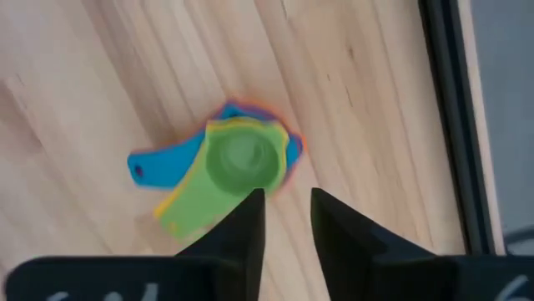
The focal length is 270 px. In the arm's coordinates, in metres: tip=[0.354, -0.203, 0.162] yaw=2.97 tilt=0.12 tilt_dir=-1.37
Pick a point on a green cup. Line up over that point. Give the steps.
Green cup: pixel (243, 159)
Going straight down, the gripper lands at: (284, 146)
Offset right in the image ≈ -0.031 m
Offset up in the image ≈ -0.011 m
Image right, in the arm's axes = (cos(yaw), sin(yaw)) = (cos(2.97), sin(2.97)) = (-0.985, 0.171)
Image up, in the arm's axes = (-sin(yaw), cos(yaw)) = (-0.171, -0.985)
Move = offset right × image right + offset up × image up = -0.031 × (-0.985, 0.171) + (-0.011) × (-0.171, -0.985) = (0.032, 0.006) m
Goal = tip + move = (0.354, -0.203) + (0.032, 0.006) = (0.386, -0.197) m
Length of the move = √(0.032² + 0.006²) = 0.033 m
Already lined up (within 0.02 m)? 0.033 ≥ 0.02, so no
